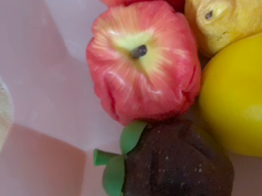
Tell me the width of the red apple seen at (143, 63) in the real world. 0.06 m.
